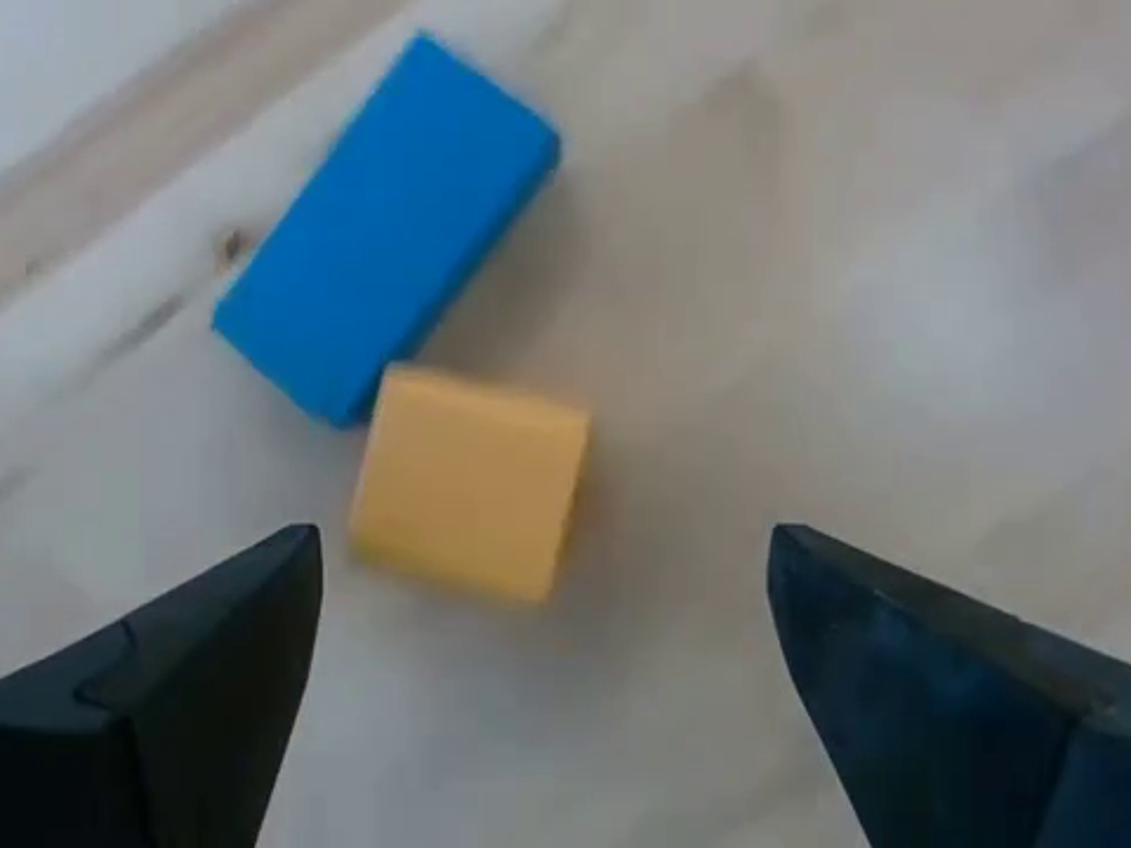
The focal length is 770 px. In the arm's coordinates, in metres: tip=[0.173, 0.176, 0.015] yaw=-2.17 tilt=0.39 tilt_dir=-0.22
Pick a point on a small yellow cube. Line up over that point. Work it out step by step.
Small yellow cube: at (467, 481)
Where the gripper would land: (554, 564)
Error right in the picture ≈ -0.012 m
Error up in the picture ≈ 0.012 m
Picture right, in the arm's axes = (cos(yaw), sin(yaw)) = (cos(-2.17), sin(-2.17)) = (-0.564, -0.826)
Picture up, in the arm's axes = (-sin(yaw), cos(yaw)) = (0.826, -0.564)
Move = error right · picture right + error up · picture up = -0.012 · (-0.564, -0.826) + 0.012 · (0.826, -0.564) = (0.017, 0.003) m
Target = tip + move = (0.173, 0.176) + (0.017, 0.003) = (0.190, 0.179) m
Distance to move = √(0.017² + 0.003²) = 0.017 m
Already lined up (within 0.02 m)? 0.017 < 0.02, so yes
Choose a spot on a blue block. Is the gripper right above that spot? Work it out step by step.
Blue block: at (389, 224)
Where the gripper would land: (554, 564)
Error right in the picture ≈ -0.026 m
Error up in the picture ≈ 0.052 m
Picture right, in the arm's axes = (cos(yaw), sin(yaw)) = (cos(-2.17), sin(-2.17)) = (-0.564, -0.826)
Picture up, in the arm's axes = (-sin(yaw), cos(yaw)) = (0.826, -0.564)
Move = error right · picture right + error up · picture up = -0.026 · (-0.564, -0.826) + 0.052 · (0.826, -0.564) = (0.058, -0.008) m
Target = tip + move = (0.173, 0.176) + (0.058, -0.008) = (0.231, 0.168) m
Distance to move = √(0.058² + (-0.008)²) = 0.059 m
Lined up (within 0.02 m)? 0.059 ≥ 0.02, so no
